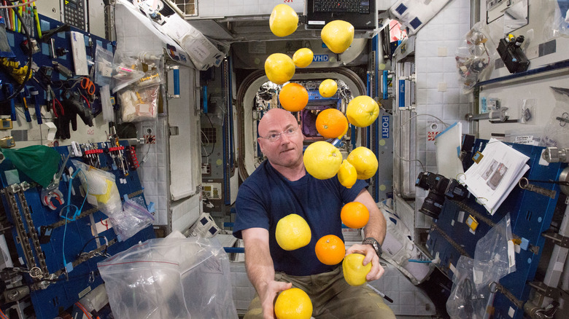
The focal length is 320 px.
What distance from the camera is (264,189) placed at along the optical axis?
7.11 ft

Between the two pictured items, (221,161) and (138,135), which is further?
(221,161)

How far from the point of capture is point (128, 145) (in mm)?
3562

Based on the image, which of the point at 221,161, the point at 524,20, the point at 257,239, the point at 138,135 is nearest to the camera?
the point at 257,239

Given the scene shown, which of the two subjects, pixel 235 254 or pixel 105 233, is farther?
pixel 235 254

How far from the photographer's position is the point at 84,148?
111 inches

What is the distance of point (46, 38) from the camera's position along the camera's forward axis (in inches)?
105

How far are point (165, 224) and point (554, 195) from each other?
3.67m

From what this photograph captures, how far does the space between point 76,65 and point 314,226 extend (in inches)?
105

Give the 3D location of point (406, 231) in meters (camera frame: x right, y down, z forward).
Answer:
(1.51, 0.90, 3.98)

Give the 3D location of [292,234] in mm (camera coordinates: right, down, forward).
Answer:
(36, 325, 1389)

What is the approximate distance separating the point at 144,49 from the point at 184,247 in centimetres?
234

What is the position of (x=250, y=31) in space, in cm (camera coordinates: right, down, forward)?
(-49, -183, 462)

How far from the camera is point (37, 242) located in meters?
2.23

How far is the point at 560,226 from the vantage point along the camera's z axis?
1.90m

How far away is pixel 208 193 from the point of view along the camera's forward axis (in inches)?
232

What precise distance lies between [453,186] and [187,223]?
10.8ft

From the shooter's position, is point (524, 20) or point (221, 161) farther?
point (221, 161)

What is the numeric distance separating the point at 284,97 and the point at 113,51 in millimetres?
3044

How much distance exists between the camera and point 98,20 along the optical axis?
3541 millimetres

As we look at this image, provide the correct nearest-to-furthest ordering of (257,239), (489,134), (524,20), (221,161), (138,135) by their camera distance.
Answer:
(257,239) < (524,20) < (489,134) < (138,135) < (221,161)

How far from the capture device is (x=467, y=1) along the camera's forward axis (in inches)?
134

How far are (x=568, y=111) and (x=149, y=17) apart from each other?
418 centimetres
